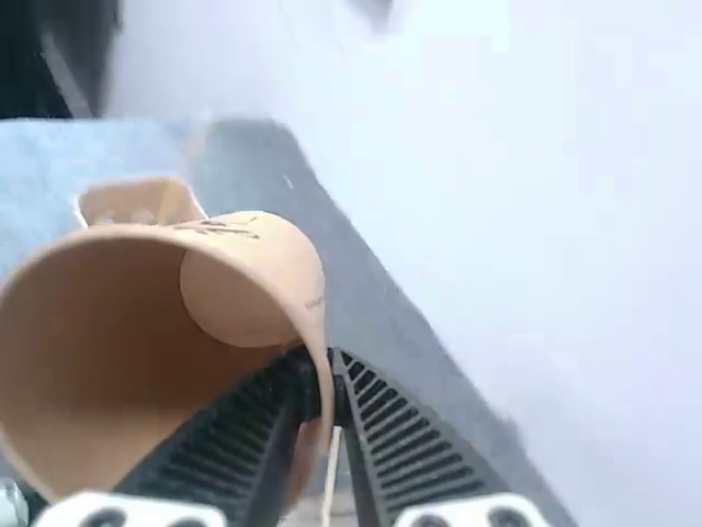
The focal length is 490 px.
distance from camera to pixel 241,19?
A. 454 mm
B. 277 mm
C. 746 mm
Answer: C
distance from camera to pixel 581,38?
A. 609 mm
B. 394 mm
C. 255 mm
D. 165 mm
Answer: B
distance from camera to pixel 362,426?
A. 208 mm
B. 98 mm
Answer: B
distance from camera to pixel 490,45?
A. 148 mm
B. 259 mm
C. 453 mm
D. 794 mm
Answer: C
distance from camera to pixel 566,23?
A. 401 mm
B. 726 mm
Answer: A
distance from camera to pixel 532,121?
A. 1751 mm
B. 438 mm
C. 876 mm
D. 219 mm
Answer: B
